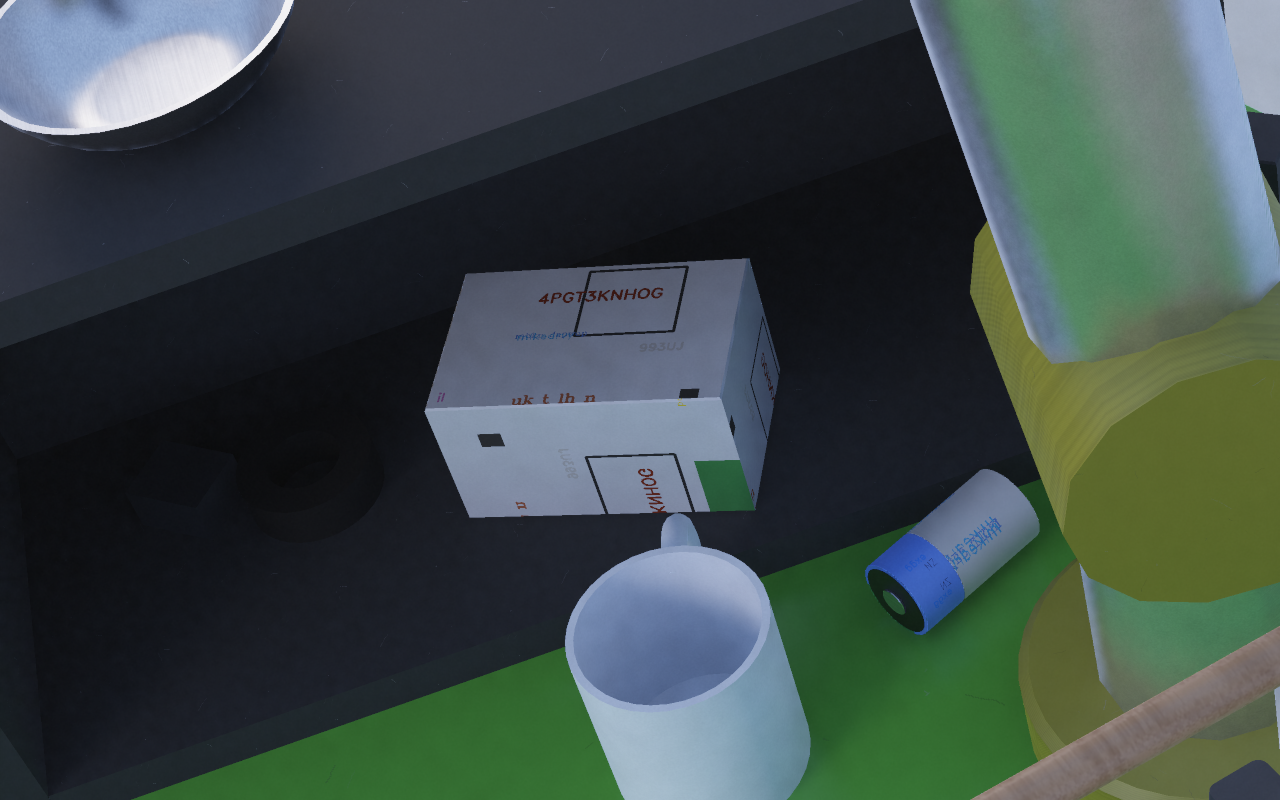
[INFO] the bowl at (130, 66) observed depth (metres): 0.885
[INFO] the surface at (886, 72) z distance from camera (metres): 1.092
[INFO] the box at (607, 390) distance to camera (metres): 0.966
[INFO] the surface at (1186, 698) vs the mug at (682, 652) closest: surface at (1186, 698)
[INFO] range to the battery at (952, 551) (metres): 0.942
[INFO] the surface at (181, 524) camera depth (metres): 1.055
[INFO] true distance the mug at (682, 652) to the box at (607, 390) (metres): 0.104
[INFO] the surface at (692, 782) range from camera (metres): 0.891
